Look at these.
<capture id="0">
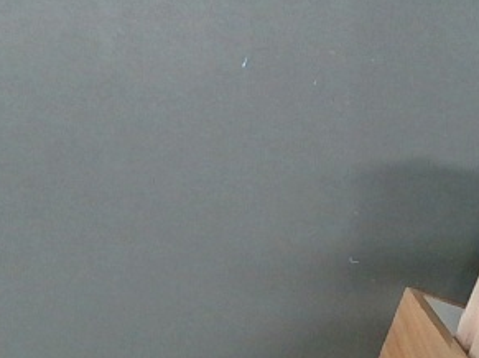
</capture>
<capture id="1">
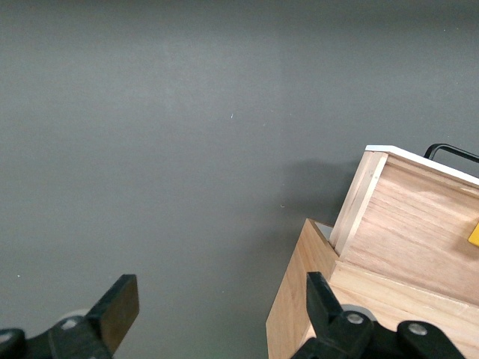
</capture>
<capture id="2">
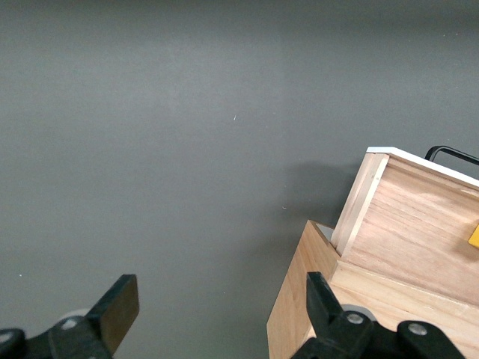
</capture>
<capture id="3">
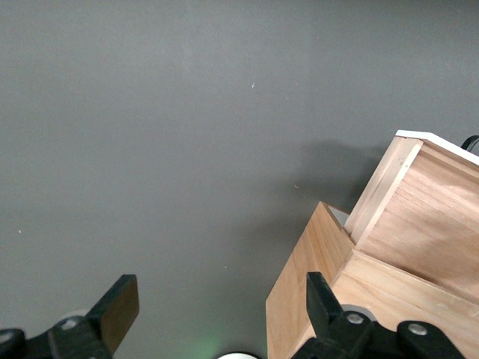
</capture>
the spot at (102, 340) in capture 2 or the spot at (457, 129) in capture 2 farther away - The spot at (457, 129) in capture 2
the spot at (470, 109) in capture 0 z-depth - 566 millimetres
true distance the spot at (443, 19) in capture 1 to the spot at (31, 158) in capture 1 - 836 millimetres
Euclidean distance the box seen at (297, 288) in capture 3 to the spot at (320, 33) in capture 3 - 437 millimetres
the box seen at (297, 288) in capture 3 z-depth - 493 millimetres
